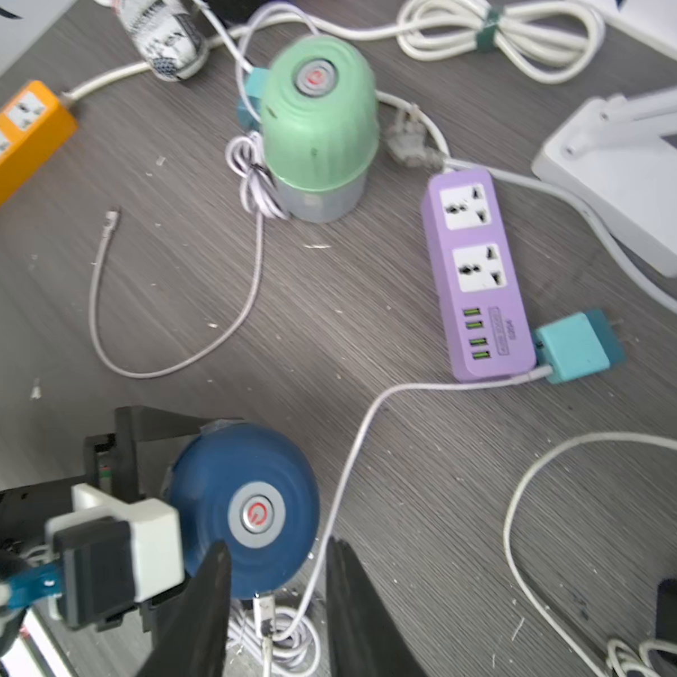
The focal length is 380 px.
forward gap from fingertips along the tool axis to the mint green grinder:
21.9 centimetres
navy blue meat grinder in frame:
True
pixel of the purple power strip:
476,270
